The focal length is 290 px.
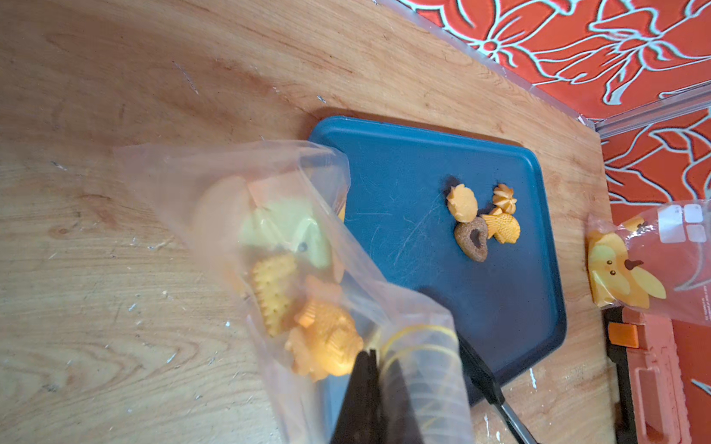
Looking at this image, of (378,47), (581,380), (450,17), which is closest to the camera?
(378,47)

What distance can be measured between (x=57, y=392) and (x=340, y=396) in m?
0.150

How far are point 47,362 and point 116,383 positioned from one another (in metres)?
0.032

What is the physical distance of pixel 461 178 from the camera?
34.0cm

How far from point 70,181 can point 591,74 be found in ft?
2.320

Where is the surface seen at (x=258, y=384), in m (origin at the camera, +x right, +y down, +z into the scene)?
(-0.065, 0.103, 0.212)

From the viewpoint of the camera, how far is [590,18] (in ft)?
1.196

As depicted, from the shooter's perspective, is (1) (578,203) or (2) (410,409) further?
(1) (578,203)

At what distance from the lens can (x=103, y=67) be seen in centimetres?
18.8

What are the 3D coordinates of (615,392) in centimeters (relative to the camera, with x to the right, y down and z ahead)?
(45.5, 27.9, 48.5)

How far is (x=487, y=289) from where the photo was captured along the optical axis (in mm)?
339

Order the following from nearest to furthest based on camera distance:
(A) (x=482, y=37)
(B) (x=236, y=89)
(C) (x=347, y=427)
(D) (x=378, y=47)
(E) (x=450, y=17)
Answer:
(C) (x=347, y=427), (B) (x=236, y=89), (D) (x=378, y=47), (E) (x=450, y=17), (A) (x=482, y=37)

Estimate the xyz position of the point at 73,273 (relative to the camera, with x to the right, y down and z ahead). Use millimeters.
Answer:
(-152, 25, 174)

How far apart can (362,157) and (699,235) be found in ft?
1.746

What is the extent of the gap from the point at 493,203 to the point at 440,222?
0.347 feet

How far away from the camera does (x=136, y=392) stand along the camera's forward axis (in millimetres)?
182

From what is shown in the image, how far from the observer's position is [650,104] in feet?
1.866

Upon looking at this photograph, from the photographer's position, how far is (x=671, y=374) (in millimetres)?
487

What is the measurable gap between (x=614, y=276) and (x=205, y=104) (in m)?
0.619

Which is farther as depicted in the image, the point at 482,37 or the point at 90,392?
the point at 482,37

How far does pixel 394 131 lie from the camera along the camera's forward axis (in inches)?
11.40

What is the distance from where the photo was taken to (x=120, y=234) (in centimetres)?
18.5

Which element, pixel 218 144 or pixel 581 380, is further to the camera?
pixel 581 380
